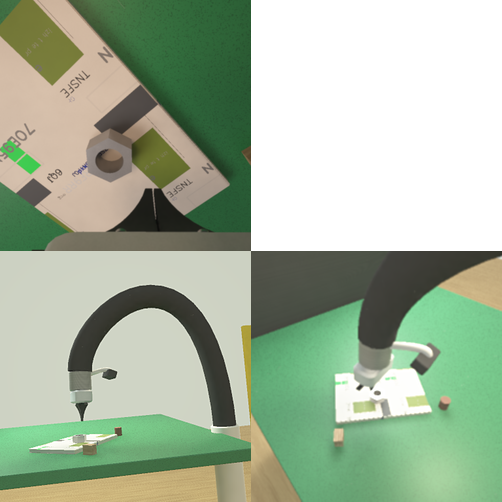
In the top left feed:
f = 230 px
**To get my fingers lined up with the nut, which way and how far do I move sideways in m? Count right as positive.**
-0.040

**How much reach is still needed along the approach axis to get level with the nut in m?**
0.055

